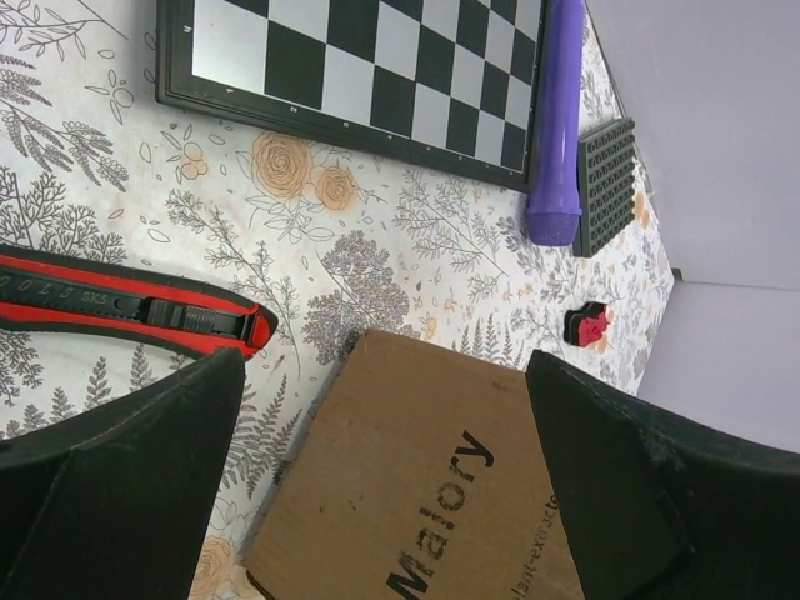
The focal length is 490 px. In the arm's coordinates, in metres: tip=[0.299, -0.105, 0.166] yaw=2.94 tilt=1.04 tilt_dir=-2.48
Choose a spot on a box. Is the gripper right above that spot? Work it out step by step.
Box: pixel (415, 496)
Where the gripper would land: (191, 313)
Error right in the image ≈ 0.077 m
Error up in the image ≈ -0.098 m
Image right, in the arm's axes = (cos(yaw), sin(yaw)) = (cos(2.94), sin(2.94)) = (-0.980, 0.200)
Image up, in the arm's axes = (-sin(yaw), cos(yaw)) = (-0.200, -0.980)
Move = error right × image right + error up × image up = 0.077 × (-0.980, 0.200) + (-0.098) × (-0.200, -0.980) = (-0.056, 0.111) m
New position = tip + move = (0.299, -0.105) + (-0.056, 0.111) = (0.243, 0.006) m
Distance to move = √((-0.056)² + 0.111²) = 0.124 m
Lined up (within 0.02 m)? 0.124 ≥ 0.02, so no
